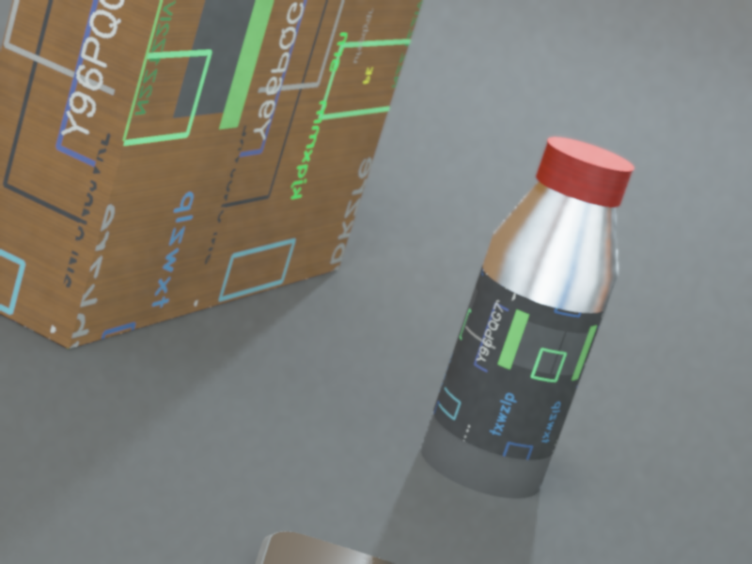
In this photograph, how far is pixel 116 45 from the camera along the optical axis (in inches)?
23.19

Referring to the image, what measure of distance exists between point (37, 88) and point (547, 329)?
0.190 m

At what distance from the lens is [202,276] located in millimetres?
681

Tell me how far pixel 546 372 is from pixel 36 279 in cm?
17.8

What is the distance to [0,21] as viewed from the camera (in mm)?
1049

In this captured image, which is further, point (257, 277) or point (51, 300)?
point (257, 277)

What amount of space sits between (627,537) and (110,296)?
0.197 m

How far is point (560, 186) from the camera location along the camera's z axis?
0.585 metres

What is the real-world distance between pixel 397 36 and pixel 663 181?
0.481 m

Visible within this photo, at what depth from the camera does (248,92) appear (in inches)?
25.76

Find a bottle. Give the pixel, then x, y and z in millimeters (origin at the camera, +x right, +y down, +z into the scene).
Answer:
(530, 325), at (51, 14, 590)

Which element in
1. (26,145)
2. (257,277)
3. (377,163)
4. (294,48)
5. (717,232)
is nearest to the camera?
(26,145)

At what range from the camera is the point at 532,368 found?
59.4cm

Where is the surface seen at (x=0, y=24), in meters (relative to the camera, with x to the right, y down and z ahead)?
(-0.218, -0.149, 1.040)

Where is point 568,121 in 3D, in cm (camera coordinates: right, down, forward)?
(13.8, -11.5, 129.1)

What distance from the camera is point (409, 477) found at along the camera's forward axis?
0.602 meters

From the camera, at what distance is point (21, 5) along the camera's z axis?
0.604 metres

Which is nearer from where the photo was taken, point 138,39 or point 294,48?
point 138,39
